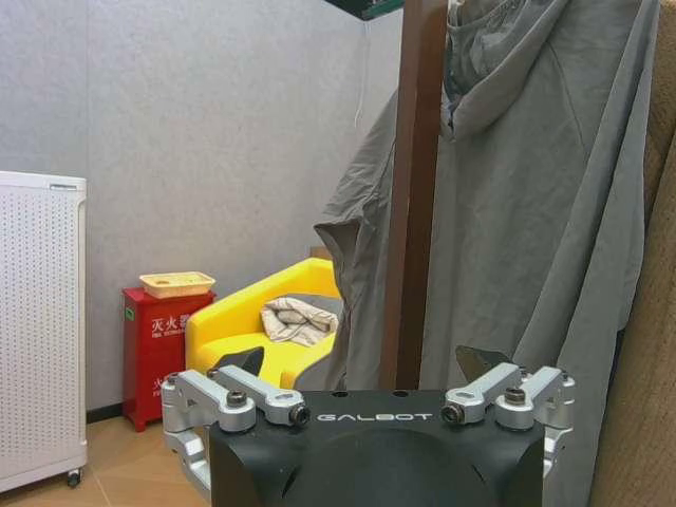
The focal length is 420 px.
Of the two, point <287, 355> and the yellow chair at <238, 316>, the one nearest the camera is point <287, 355>.
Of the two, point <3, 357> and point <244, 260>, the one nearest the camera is point <3, 357>.
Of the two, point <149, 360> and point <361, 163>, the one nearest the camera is point <361, 163>.
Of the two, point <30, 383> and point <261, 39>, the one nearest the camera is point <30, 383>.
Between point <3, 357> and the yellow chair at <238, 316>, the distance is 0.86m.
